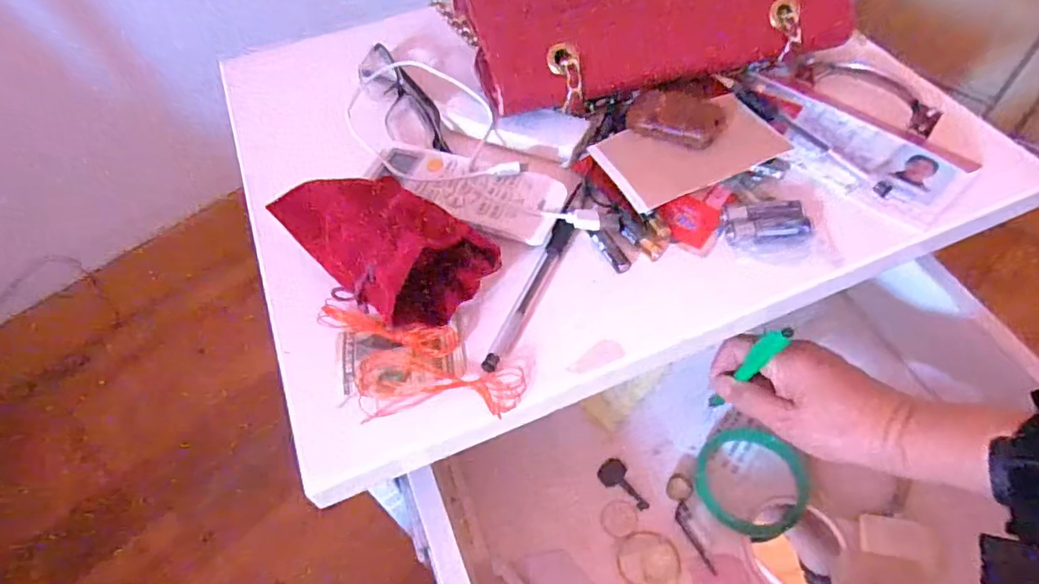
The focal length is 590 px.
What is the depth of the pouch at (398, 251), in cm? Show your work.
Edges: (294, 187), (457, 310)
Real span parallel to the image plane ≈ 11.0 cm
Span in pixels = √((457 − 294)² + (310 − 187)²) = 204 px
Distance = focal length × real span / span in pixels = 590 × 11.0 / 204 = 31.8 cm
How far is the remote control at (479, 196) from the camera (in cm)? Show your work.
Edges: (382, 151), (553, 227)
Real span parallel to the image plane ≈ 11.5 cm
Span in pixels = √((553 − 382)² + (227 − 151)²) = 187 px
Distance = focal length × real span / span in pixels = 590 × 11.5 / 187 = 36.3 cm
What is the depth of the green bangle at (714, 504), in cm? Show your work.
Edges: (693, 484), (810, 484)
Real span parallel to the image plane ≈ 8.4 cm
Span in pixels = 810 − 693 = 117 px
Distance = focal length × real span / span in pixels = 590 × 8.4 / 117 = 42.4 cm
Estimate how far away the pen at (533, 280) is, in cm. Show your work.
Edges: (582, 183), (485, 372)
Real span parallel to the image plane ≈ 12.2 cm
Span in pixels = √((582 − 485)² + (372 − 183)²) = 212 px
Distance = focal length × real span / span in pixels = 590 × 12.2 / 212 = 34.0 cm
